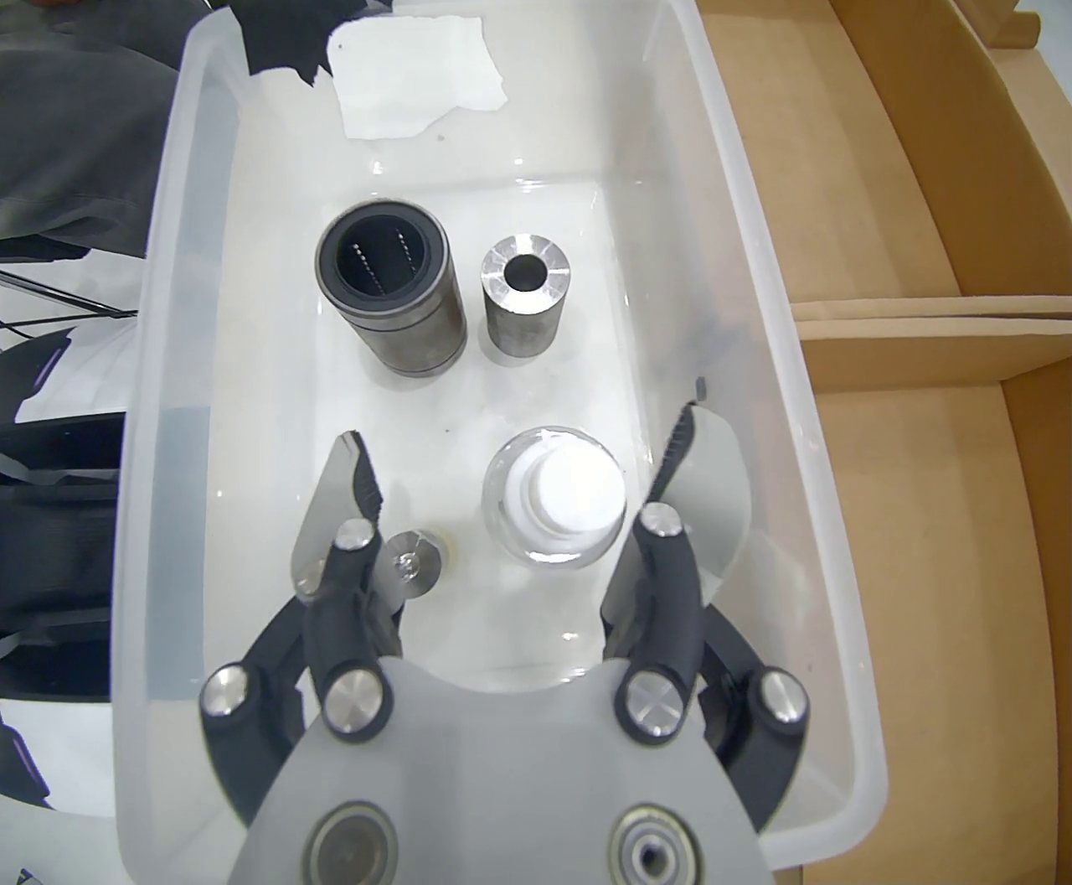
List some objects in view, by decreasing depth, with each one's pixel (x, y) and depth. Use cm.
1. translucent plastic bin: [615, 140]; 21.1 cm
2. small metal cylinder: [386, 266]; 17.9 cm
3. small metal cylinder: [526, 277]; 17.7 cm

